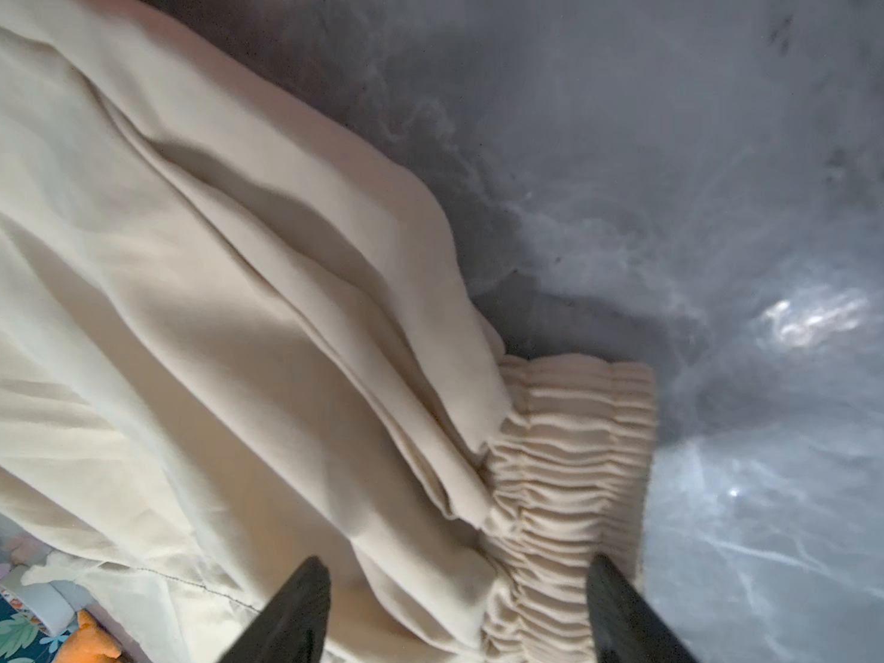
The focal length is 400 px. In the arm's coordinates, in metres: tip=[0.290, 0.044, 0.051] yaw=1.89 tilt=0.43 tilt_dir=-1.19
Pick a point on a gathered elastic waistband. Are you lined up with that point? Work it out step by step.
Gathered elastic waistband: at (568, 464)
Going straight down, the gripper lands at: (471, 525)
Offset right in the picture ≈ 0.022 m
Offset up in the picture ≈ 0.024 m
Picture right, in the arm's axes = (cos(yaw), sin(yaw)) = (cos(1.89), sin(1.89)) = (-0.314, 0.949)
Picture up, in the arm's axes = (-sin(yaw), cos(yaw)) = (-0.949, -0.314)
Move = offset right × picture right + offset up × picture up = 0.022 × (-0.314, 0.949) + 0.024 × (-0.949, -0.314) = (-0.030, 0.013) m
New position = tip + move = (0.290, 0.044) + (-0.030, 0.013) = (0.260, 0.057) m
Length of the move = √((-0.030)² + 0.013²) = 0.033 m
Lined up (within 0.02 m)? 0.033 ≥ 0.02, so no
